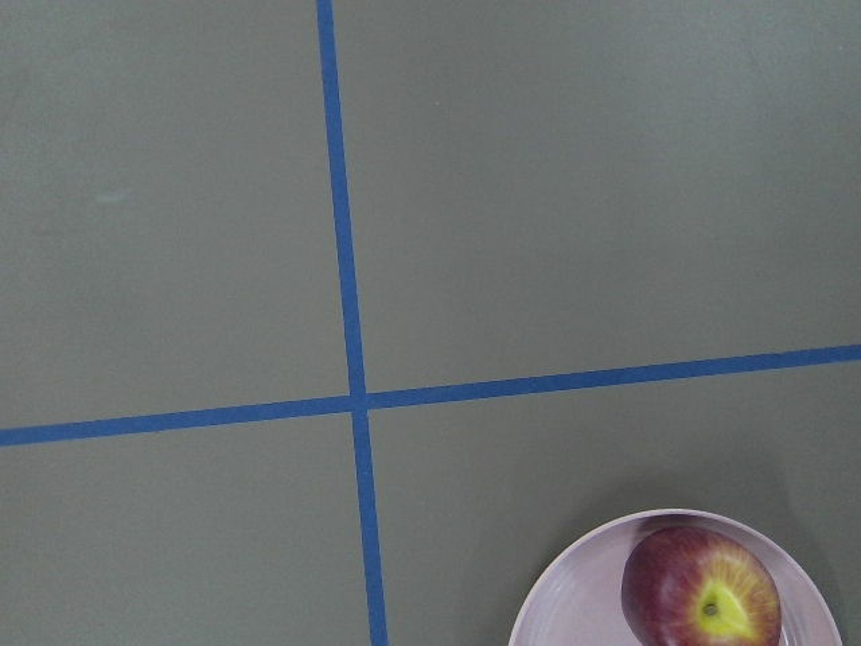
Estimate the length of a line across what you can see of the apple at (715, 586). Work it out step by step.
Actual size ≈ 7.7 cm
Endpoints: (622, 586), (775, 586)
Size in pixels = 775 - 622 = 153 px
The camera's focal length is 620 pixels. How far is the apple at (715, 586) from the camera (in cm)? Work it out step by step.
Depth = focal length * actual size / size in pixels = 620 * 7.7 / 153 = 31.2 cm
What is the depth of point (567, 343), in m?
0.398
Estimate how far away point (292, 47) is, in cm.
40.8
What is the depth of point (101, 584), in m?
0.376
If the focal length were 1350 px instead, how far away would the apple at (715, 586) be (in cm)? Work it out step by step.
Depth = focal length * actual size / size in pixels = 1350 * 7.7 / 153 = 67.9 cm
